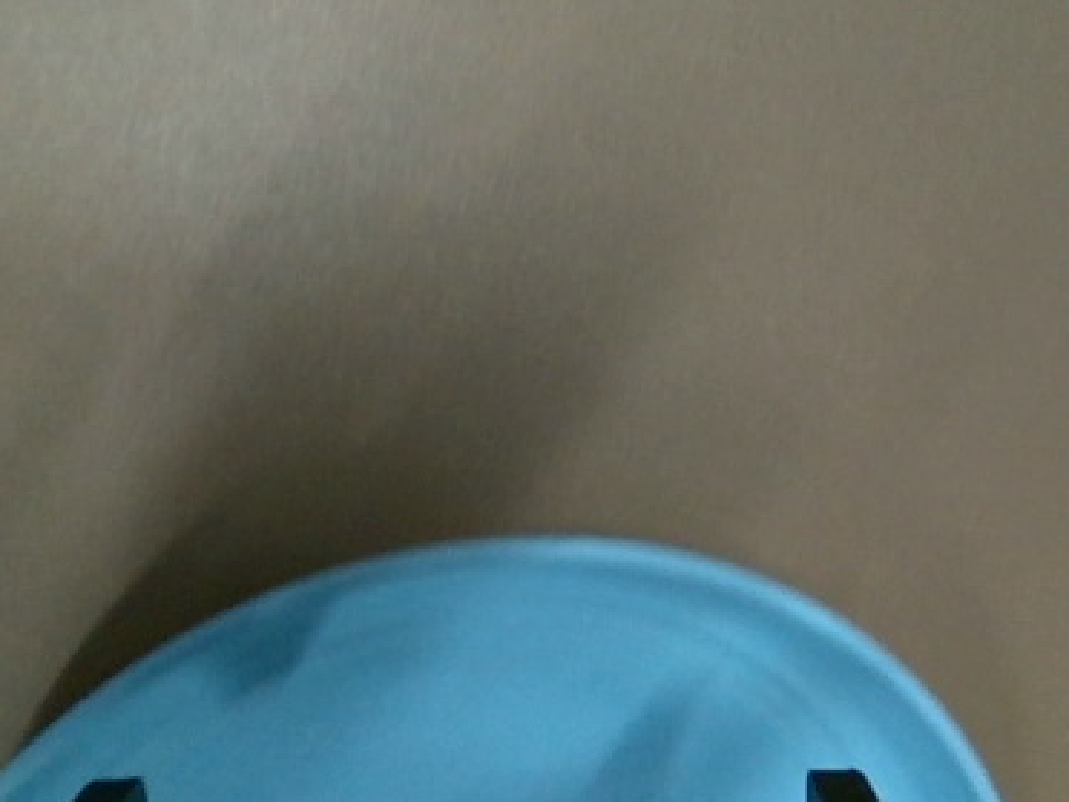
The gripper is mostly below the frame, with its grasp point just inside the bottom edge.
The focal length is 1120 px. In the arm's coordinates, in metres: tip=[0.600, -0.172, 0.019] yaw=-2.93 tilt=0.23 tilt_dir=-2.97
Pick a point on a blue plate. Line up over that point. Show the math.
Blue plate: pixel (495, 697)
Where the gripper would land: (457, 724)
Gap right in the image ~ 0.007 m
Gap up in the image ~ 0.004 m
Image right, in the arm's axes = (cos(yaw), sin(yaw)) = (cos(-2.93), sin(-2.93)) = (-0.978, -0.210)
Image up, in the arm's axes = (-sin(yaw), cos(yaw)) = (0.210, -0.978)
Move = gap right * image right + gap up * image up = 0.007 * (-0.978, -0.210) + 0.004 * (0.210, -0.978) = (-0.006, -0.005) m
Target = tip + move = (0.600, -0.172) + (-0.006, -0.005) = (0.594, -0.177) m
Distance to move = sqrt((-0.006)**2 + (-0.005)**2) = 0.008 m
Lined up to begin with (within 0.02 m)? 0.008 < 0.02, so yes
